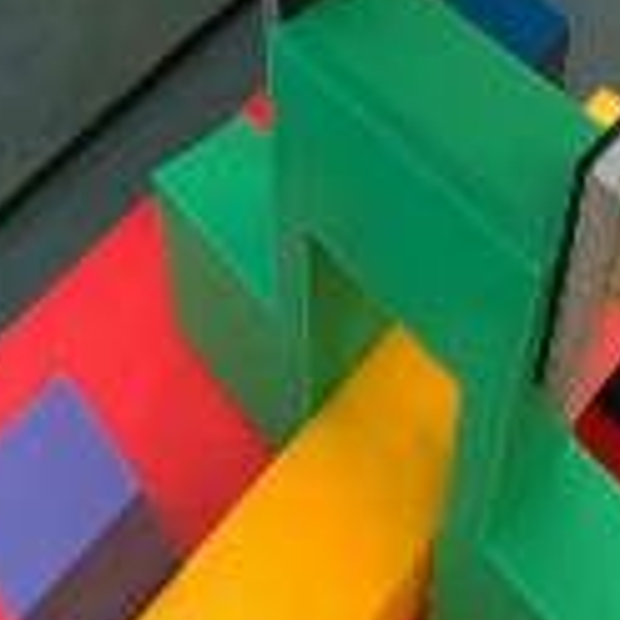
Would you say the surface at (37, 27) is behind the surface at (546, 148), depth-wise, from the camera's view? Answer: Yes.
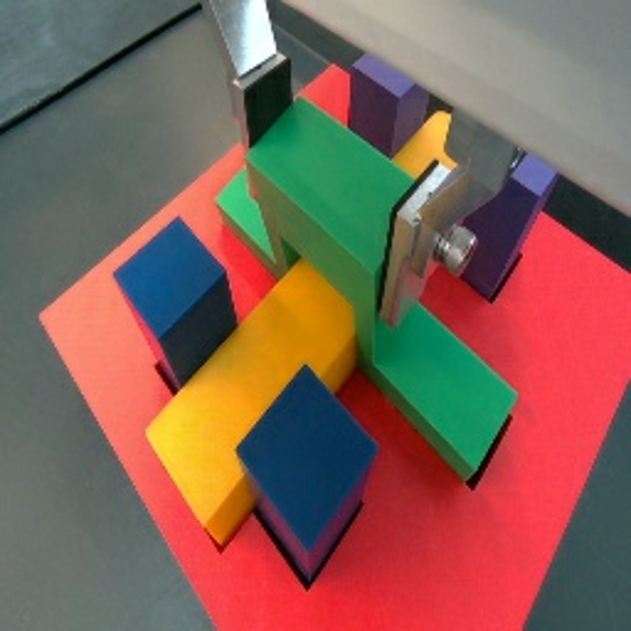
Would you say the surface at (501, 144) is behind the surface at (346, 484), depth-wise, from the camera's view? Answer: No.
